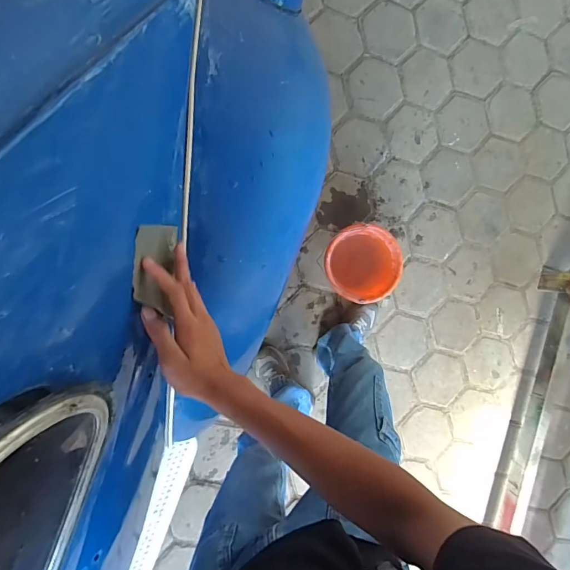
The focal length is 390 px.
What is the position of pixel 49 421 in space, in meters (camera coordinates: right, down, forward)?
(-0.174, 0.102, 0.327)

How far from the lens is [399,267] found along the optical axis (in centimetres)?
120.4

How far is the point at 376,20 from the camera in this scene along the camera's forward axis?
1240 millimetres

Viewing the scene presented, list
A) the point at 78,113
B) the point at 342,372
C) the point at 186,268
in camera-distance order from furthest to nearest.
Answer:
the point at 342,372 > the point at 186,268 > the point at 78,113

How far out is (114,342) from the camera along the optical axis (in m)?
0.408

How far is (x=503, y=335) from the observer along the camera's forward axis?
138.2cm

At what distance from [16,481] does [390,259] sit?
1.073m

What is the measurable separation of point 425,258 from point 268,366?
66.3 cm

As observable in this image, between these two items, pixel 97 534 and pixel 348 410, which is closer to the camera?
pixel 97 534

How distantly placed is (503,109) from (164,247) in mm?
1375

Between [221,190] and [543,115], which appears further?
[543,115]

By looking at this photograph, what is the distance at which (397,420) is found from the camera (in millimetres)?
1383

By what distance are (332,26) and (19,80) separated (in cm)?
123.5

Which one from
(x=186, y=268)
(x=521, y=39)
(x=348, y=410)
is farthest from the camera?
(x=521, y=39)

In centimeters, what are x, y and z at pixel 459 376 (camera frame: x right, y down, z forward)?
(65.0, 33.6, 138.9)

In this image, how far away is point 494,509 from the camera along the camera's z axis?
4.495 ft

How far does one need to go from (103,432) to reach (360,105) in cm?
124.4

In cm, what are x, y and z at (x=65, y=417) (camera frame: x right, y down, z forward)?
(-17.0, 10.3, 34.0)

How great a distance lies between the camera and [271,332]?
1.342 meters

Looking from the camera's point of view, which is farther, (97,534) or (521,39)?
(521,39)

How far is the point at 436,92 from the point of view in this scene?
1288 millimetres

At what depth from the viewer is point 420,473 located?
139.7 cm

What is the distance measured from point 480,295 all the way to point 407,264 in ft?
0.996
